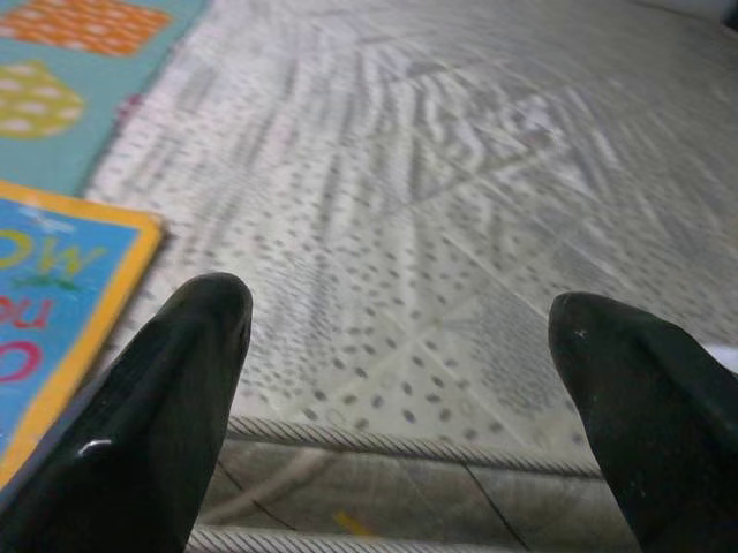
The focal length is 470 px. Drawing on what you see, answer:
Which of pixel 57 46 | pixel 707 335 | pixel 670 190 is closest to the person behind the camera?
pixel 707 335

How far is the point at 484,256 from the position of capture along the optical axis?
381 mm

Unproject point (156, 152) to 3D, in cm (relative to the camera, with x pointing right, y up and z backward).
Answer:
(-17.5, 10.3, -37.8)

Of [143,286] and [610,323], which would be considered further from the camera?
[143,286]

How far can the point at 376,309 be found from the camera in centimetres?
31.8

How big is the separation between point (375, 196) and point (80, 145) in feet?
0.769

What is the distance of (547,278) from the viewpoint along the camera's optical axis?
38.0 cm

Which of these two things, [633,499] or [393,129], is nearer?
[633,499]

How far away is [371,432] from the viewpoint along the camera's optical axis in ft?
0.851

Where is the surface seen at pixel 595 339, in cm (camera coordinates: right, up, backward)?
(4.0, -1.1, -8.4)

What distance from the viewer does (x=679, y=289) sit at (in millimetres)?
412

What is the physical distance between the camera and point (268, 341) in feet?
0.925

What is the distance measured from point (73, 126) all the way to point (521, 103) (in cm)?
50.7

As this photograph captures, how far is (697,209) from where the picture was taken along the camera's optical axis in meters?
0.526

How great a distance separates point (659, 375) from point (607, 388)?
1.4 centimetres

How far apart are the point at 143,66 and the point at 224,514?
42.4cm

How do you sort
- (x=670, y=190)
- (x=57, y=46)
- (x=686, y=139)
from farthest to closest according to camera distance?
(x=686, y=139), (x=670, y=190), (x=57, y=46)

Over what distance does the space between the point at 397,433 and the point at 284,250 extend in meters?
0.151

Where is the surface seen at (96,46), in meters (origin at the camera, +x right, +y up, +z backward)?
(-0.276, 0.233, -0.465)

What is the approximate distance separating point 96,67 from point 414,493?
46.5 cm

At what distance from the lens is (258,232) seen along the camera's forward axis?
0.343 metres

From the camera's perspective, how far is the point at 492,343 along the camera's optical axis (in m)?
0.320

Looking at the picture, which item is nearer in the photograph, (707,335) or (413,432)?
(413,432)
